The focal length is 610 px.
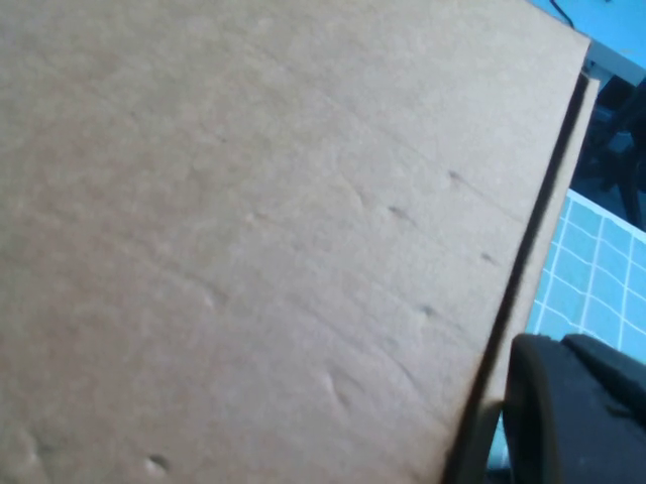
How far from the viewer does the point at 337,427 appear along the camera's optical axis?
0.107m

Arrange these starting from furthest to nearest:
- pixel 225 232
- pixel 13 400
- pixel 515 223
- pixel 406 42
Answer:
1. pixel 406 42
2. pixel 515 223
3. pixel 225 232
4. pixel 13 400

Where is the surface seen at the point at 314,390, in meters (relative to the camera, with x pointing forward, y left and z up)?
(0.110, 0.002, -0.026)

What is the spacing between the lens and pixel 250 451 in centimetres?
10.0

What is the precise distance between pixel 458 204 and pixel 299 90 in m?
0.050

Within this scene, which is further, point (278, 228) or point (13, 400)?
point (278, 228)

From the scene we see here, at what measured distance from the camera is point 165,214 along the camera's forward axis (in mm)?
121

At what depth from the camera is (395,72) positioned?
177 millimetres

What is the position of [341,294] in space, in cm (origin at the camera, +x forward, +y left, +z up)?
(12.3, -0.3, -1.0)

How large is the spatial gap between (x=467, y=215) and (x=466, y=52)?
0.238ft

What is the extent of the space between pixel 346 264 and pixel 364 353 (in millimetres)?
20

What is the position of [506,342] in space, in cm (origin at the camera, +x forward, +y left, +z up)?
(12.8, -3.8, -2.0)

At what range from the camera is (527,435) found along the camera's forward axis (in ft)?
0.334

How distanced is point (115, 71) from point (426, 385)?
9.6 centimetres

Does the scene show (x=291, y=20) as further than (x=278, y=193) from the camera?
Yes

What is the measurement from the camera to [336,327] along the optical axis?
0.389 feet

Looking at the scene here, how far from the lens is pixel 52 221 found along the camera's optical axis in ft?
0.366

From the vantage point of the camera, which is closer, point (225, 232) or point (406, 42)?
point (225, 232)

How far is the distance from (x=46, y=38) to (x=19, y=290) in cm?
6.6

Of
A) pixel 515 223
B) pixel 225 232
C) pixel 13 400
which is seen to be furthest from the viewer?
pixel 515 223

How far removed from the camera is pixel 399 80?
175 mm

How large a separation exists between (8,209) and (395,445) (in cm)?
8.0

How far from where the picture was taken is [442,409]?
11.5 centimetres
